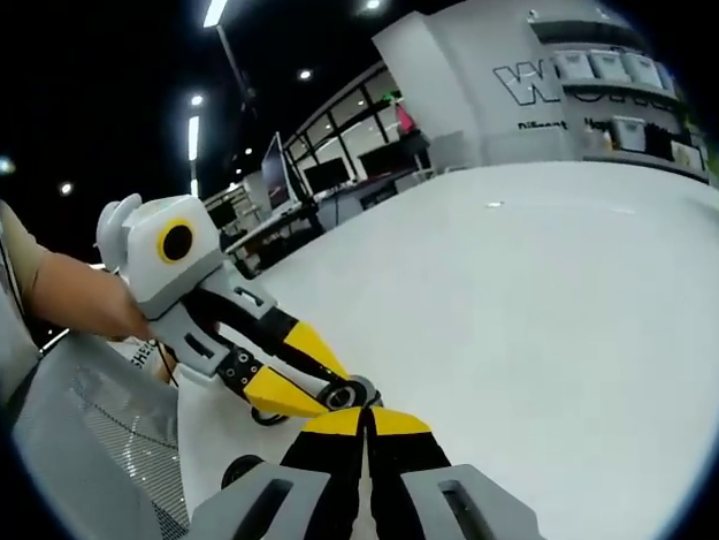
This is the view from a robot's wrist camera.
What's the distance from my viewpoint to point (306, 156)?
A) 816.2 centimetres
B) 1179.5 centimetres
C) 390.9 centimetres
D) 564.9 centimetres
C) 390.9 centimetres
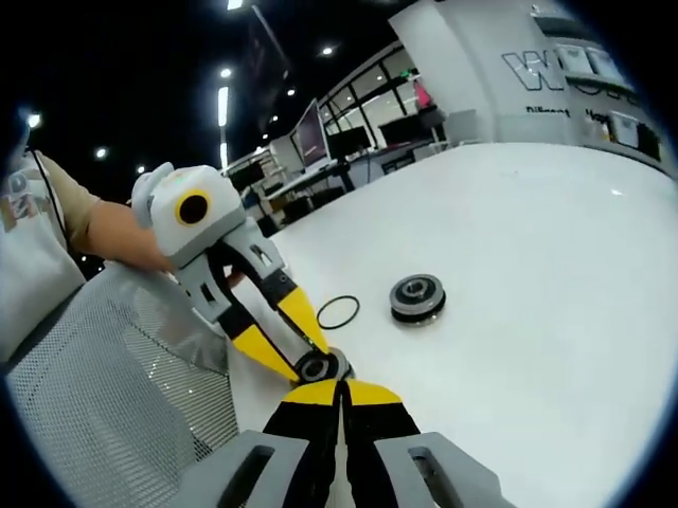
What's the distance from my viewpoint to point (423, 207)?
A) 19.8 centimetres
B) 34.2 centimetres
B) 34.2 centimetres
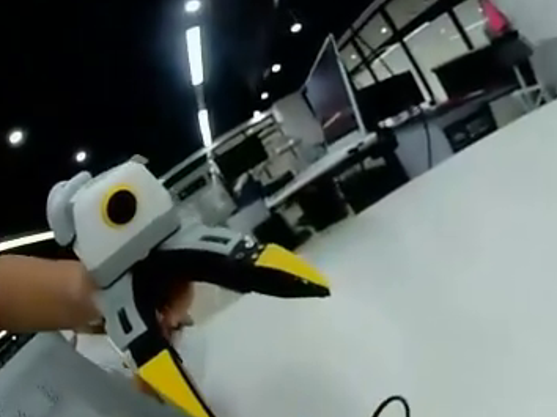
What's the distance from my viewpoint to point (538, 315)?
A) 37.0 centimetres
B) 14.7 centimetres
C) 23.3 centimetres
B) 14.7 centimetres
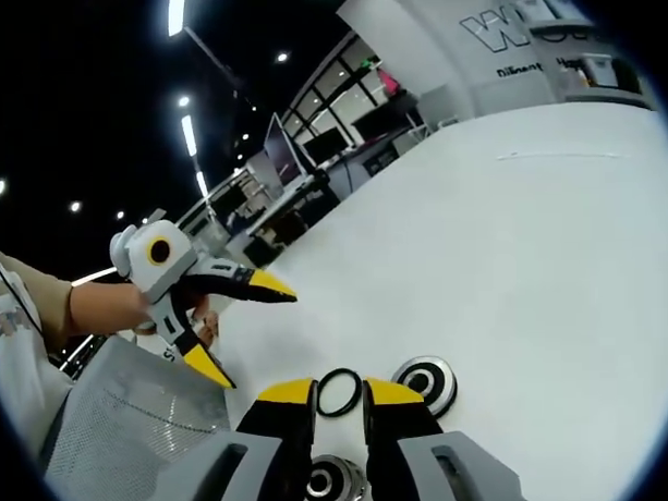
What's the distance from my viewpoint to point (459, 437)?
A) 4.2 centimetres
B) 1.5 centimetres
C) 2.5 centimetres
A) 4.2 centimetres
